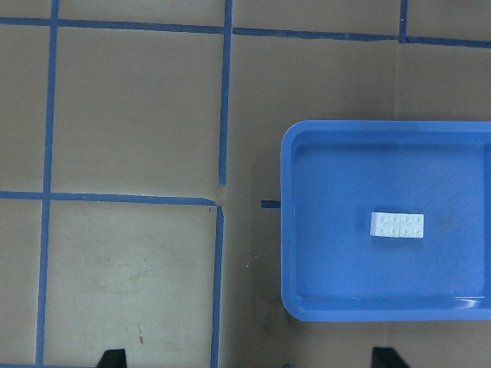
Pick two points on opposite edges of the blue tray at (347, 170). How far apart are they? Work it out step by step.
Actual size: about 26.3 cm
Edge pixels: (387, 122), (387, 320)
Size in the image = 320 - 122 = 198 px
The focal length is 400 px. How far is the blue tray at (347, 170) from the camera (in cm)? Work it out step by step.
Depth = focal length * actual size / size in the image = 400 * 26.3 / 198 = 53.1 cm
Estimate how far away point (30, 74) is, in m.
0.557
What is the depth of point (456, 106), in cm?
56.6
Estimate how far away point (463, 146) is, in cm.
56.4
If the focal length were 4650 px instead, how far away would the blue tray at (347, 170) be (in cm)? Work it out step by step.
Depth = focal length * actual size / size in the image = 4650 * 26.3 / 198 = 617.7 cm
